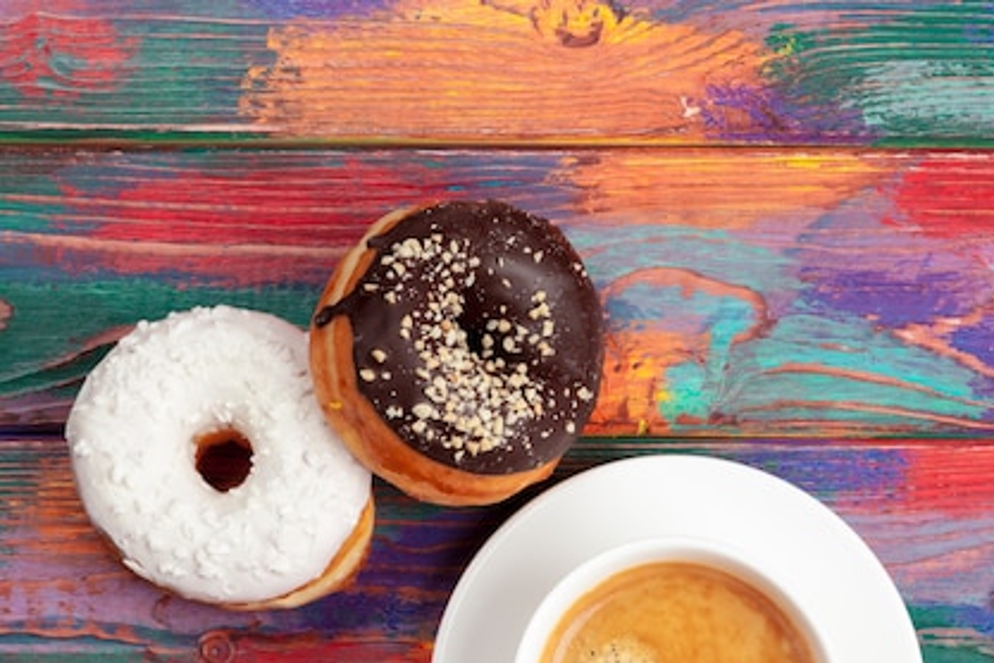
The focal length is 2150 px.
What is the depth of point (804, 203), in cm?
70.6
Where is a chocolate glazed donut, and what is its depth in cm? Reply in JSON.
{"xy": [458, 349], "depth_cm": 63.8}
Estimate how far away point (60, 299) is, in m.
0.692
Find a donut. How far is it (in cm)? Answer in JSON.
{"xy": [220, 463], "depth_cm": 67.8}
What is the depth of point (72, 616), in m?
0.689
